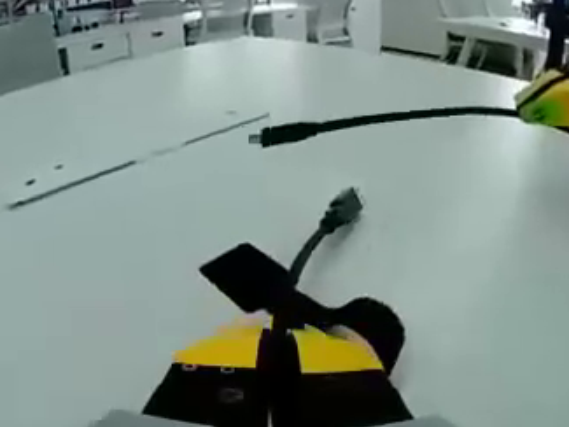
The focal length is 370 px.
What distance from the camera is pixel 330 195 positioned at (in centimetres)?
26.4

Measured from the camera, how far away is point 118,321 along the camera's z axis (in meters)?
0.17

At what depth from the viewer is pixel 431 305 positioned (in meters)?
0.17

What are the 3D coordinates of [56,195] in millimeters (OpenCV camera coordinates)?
(-192, -9, 272)

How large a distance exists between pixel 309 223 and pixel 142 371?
137mm

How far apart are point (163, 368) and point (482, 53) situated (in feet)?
7.97

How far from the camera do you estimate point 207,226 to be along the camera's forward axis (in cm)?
23.8

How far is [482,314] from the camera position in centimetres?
16.3

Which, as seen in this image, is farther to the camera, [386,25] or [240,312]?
[386,25]

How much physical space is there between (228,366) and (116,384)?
8.6cm

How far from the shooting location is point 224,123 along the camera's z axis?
391mm

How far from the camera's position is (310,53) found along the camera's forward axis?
74.1cm

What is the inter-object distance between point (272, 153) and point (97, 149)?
185 millimetres

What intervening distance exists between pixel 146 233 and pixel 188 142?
14.9cm

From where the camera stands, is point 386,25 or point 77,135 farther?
point 386,25

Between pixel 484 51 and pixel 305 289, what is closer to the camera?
pixel 305 289

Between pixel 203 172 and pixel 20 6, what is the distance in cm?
728.7

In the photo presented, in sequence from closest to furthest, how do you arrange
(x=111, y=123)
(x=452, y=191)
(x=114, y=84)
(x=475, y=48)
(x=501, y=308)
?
(x=501, y=308) → (x=452, y=191) → (x=111, y=123) → (x=114, y=84) → (x=475, y=48)

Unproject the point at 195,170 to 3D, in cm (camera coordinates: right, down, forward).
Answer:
(-7.5, -3.5, 30.3)

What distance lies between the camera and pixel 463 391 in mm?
131

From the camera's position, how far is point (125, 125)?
1.319ft

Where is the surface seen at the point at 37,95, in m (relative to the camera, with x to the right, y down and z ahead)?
(-0.494, -0.217, 0.591)

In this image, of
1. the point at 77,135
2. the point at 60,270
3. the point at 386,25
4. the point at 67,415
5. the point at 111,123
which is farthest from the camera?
the point at 386,25
